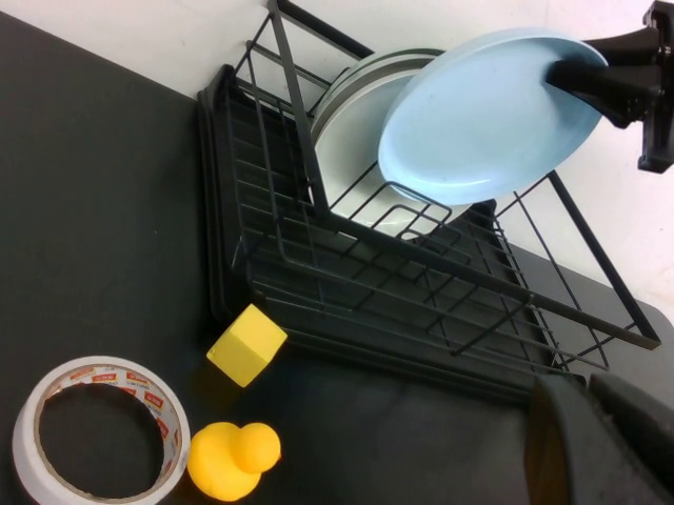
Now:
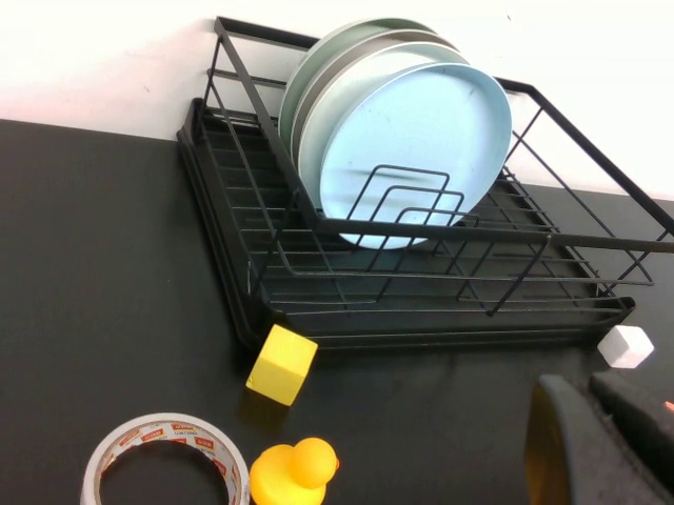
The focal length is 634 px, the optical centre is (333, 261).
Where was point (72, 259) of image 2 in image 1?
[66, 183]
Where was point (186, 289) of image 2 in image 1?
[171, 246]
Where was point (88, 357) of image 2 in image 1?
[59, 283]
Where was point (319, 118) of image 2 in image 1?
[348, 119]
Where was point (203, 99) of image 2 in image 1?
[235, 68]
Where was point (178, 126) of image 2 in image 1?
[201, 87]
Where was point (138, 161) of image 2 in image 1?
[155, 108]
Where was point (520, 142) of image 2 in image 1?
[518, 202]
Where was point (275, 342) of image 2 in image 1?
[247, 321]
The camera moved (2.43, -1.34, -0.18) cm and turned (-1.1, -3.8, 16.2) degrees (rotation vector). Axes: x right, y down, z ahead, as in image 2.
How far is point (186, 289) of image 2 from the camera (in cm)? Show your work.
In image 1: (171, 246)
Lens distortion: small
Without the rotation = (171, 246) rotated by (1.1, 3.8, -16.2) degrees = (215, 274)
Parallax in x = 215 - 186 = 29 px
Pixels from centre = 215 - 333 = -118 px
Depth = (focal length * move right - pixels from centre * move ahead) / parallax = (634 * 2.43 - (-118) * (-0.18)) / 29 = (1540.62 - 21.24) / 29 = 1519.38 / 29 = 52.4 cm
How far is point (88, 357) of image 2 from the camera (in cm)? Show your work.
In image 1: (59, 283)
Lens distortion: small
Without the rotation = (59, 283) rotated by (1.1, 3.8, -16.2) degrees = (122, 338)
Parallax in x = 122 - 88 = 34 px
Pixels from centre = 122 - 333 = -211 px
Depth = (focal length * move right - pixels from centre * move ahead) / parallax = (634 * 2.43 - (-211) * (-0.18)) / 34 = (1540.62 - 37.98) / 34 = 1502.64 / 34 = 44.2 cm
